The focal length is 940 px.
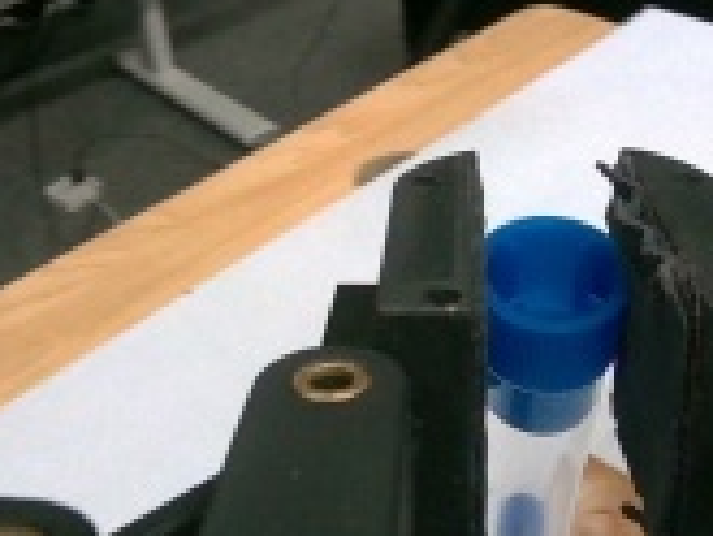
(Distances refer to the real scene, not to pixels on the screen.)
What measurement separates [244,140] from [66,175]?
31.6 centimetres

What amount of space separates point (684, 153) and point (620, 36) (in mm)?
147

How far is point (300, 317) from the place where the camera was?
1.381 ft

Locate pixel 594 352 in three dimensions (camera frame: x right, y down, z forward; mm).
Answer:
(23, 8, 89)

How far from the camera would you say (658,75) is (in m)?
0.564

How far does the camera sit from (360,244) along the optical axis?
0.458m

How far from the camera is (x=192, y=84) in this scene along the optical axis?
6.083ft

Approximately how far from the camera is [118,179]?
5.535 feet

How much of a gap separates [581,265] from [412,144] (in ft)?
1.572

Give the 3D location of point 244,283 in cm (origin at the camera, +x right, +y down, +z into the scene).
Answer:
(-5.0, 0.6, 44.4)

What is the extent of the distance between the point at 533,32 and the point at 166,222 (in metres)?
0.311

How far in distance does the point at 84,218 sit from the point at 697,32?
1.213m

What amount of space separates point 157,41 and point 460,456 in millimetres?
1879

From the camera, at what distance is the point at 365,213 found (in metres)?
0.477

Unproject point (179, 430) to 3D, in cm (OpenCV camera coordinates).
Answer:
(-6.7, 6.2, 37.8)

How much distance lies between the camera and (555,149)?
0.508m

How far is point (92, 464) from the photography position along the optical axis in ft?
1.209

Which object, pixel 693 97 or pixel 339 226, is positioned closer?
pixel 339 226

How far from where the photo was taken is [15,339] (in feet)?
1.502
